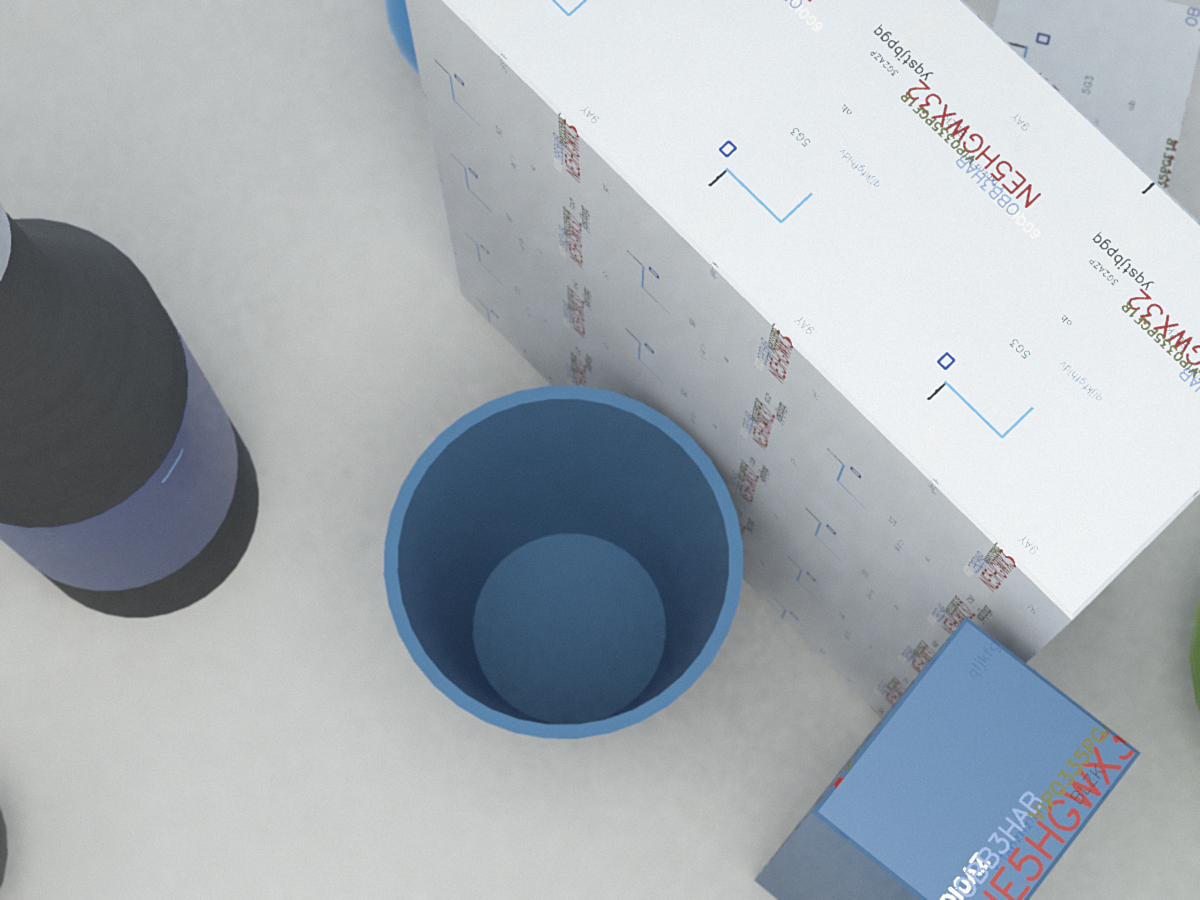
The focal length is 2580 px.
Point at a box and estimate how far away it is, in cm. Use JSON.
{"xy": [956, 788], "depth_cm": 45.5}
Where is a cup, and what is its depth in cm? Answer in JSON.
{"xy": [563, 562], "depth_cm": 64.8}
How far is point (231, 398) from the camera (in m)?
0.662
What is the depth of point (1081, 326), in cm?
44.5
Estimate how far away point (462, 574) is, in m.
0.623
